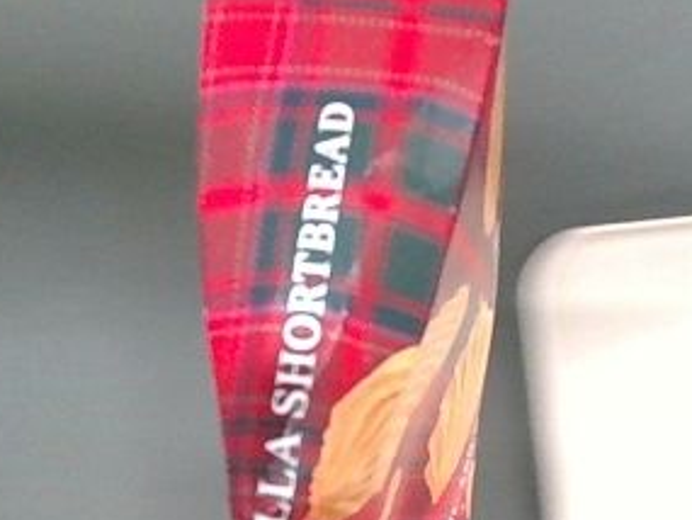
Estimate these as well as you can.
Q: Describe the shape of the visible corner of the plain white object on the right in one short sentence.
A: The corner of the white object is rounded.
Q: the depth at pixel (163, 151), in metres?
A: 0.450 metres
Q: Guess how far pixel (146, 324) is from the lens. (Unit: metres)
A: 0.440 metres
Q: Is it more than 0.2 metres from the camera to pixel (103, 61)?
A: yes
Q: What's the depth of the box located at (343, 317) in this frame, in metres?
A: 0.115 metres
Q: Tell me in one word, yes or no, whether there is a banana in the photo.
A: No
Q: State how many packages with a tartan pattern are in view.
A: One package
